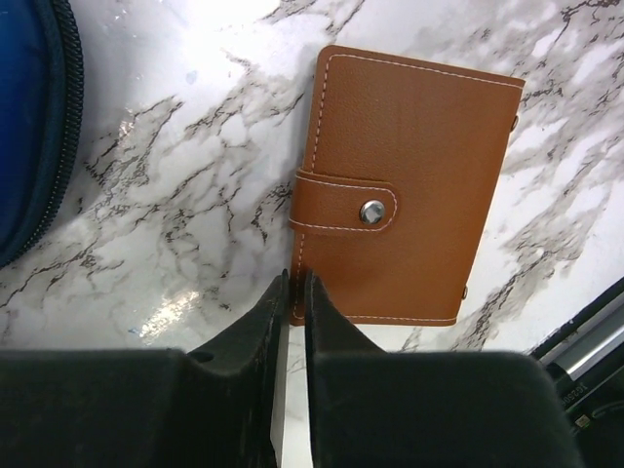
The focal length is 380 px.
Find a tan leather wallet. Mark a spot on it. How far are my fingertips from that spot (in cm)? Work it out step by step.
Where the fingertips would meet: at (299, 286), depth ≈ 14.9 cm
Tan leather wallet: at (408, 136), depth ≈ 13.6 cm
Ahead = object depth - fingertip depth = 13.6 - 14.9 = -1.3 cm
Right of the fingertips ≈ 3.9 cm
Down from the fingertips ≈ -5.5 cm
Total distance = √(ahead² + right² + down²) = √((-1.3)² + 3.9² + (-5.5)²) = 6.9 cm
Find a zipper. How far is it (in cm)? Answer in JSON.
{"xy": [72, 49], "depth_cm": 9.6}
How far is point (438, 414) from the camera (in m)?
0.031
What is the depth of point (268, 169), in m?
0.143
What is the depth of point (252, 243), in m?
0.151
